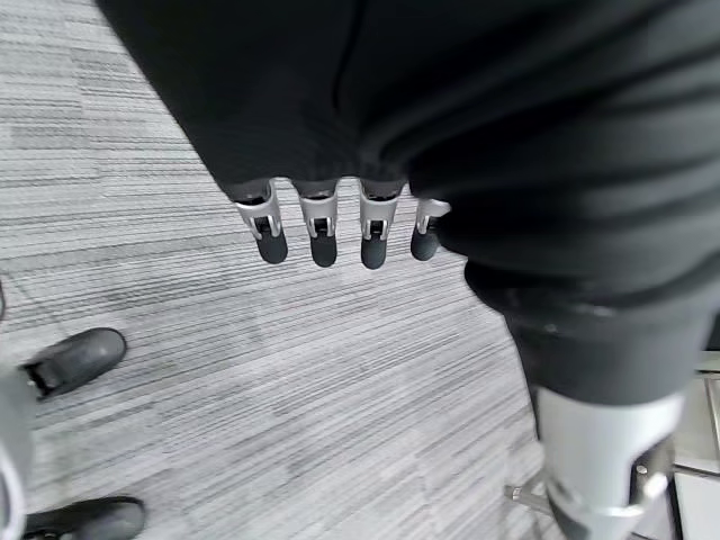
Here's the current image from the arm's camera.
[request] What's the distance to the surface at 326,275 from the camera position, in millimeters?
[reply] approx. 684 millimeters
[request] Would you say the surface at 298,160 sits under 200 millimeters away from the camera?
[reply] yes
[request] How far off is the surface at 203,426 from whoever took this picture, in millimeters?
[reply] approx. 564 millimeters
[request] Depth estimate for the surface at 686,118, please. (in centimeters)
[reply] approx. 4.3 centimeters
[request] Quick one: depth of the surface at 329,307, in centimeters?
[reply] approx. 68.3 centimeters
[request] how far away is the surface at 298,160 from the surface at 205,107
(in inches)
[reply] approx. 0.9 inches
